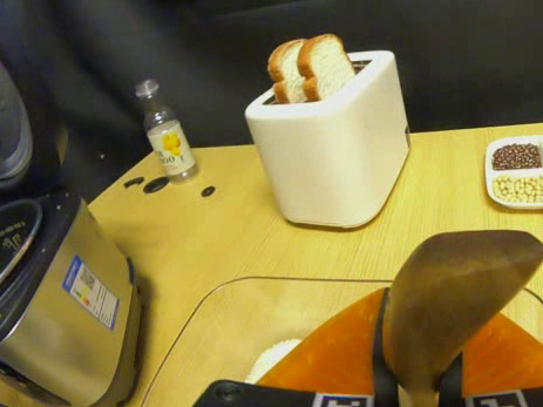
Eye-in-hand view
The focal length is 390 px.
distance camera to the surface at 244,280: 40.1 cm
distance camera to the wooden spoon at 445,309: 7.8 cm
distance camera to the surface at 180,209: 57.3 cm
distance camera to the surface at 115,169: 95.6 cm
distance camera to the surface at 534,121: 54.2 cm
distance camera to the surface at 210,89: 73.1 cm
